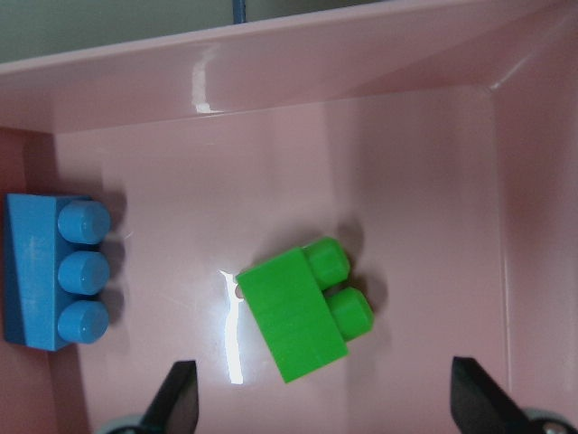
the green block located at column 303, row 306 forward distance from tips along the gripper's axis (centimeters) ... 6.6
